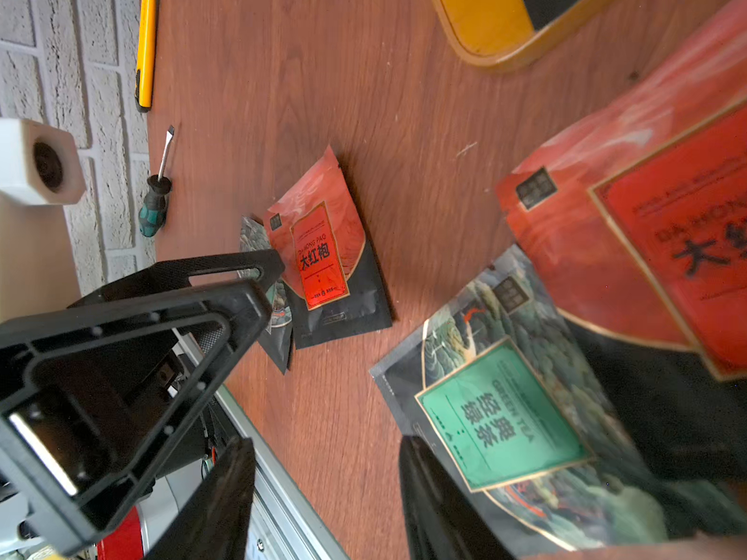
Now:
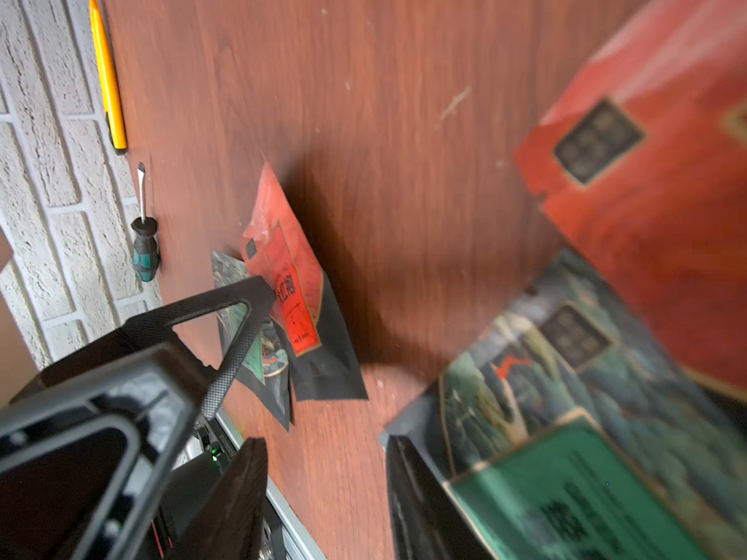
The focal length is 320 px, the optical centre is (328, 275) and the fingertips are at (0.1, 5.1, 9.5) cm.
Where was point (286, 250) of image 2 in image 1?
[325, 224]
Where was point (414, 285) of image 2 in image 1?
[418, 259]
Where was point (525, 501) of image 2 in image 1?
[468, 396]
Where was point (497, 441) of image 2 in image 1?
[457, 361]
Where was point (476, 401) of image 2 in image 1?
[447, 337]
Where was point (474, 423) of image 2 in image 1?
[443, 351]
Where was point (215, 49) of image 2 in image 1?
[284, 55]
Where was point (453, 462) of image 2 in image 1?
[425, 380]
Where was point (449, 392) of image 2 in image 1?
[430, 332]
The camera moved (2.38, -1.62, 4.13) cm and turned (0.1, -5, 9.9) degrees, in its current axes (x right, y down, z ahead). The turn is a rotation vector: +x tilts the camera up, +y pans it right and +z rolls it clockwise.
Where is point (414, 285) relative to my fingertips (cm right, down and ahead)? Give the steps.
Match in image 1: (418, 259)
Lens distortion: small
Corrected for the turn = (418, 259) rotated by (-0.1, 5, -9.9) degrees = (445, 241)
Parallax in y = 241 - 285 = -44 px
Pixels from centre = 241 - 275 = -34 px
Depth = (focal length × move down - pixels from centre × move ahead) / parallax = (320 × (-1.62) - (-34) × 4.13) / (-44) = (-518.4 - (-140.42)) / (-44) = -377.98 / (-44) = 8.6 cm
Right of the camera = (x - centre x) × depth / focal length = (414 - 328) × 8.6 / 320 = 2.3 cm
Down from the camera = (y - centre y) × depth / focal length = (285 - 275) × 8.6 / 320 = 0.3 cm
From the fingertips = (right, down, depth) - fingertips = (2.3, 0.3, 8.6) - (0.1, 5.1, 9.5) = (2.2, -4.8, -0.9) cm
Between the fingers? no
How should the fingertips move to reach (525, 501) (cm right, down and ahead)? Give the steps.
Match in image 1: (468, 396)
Lens distortion: small
Corrected for the turn = (468, 396) rotated by (-0.1, 5, -9.9) degrees = (523, 373)
Parallax in y = 373 - 501 = -128 px
Pixels from centre = 373 - 275 = 98 px
Depth = (focal length × move down - pixels from centre × move ahead) / parallax = (320 × (-1.62) - 98 × 4.13) / (-128) = (-518.4 - 404.74) / (-128) = -923.14 / (-128) = 7.2 cm
Right of the camera ≈ 4.5 cm
Down from the camera ≈ 4.8 cm
From the fingertips = (right, down, depth) - fingertips = (4.5, 4.8, 7.2) - (0.1, 5.1, 9.5) = (4.4, -0.3, -2.3) cm
Between the fingers? maybe
